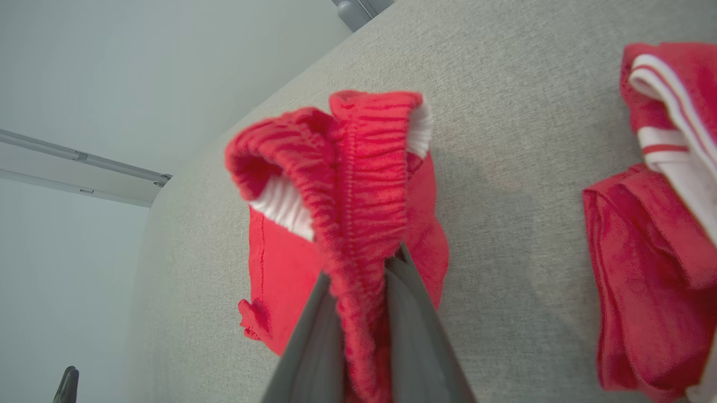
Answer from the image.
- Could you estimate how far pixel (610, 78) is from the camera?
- approx. 13.2 cm
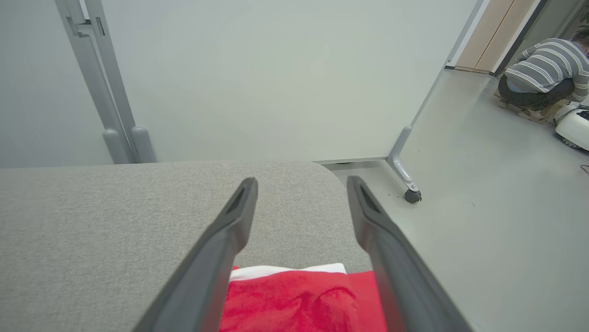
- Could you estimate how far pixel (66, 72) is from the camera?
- approx. 42.7 cm
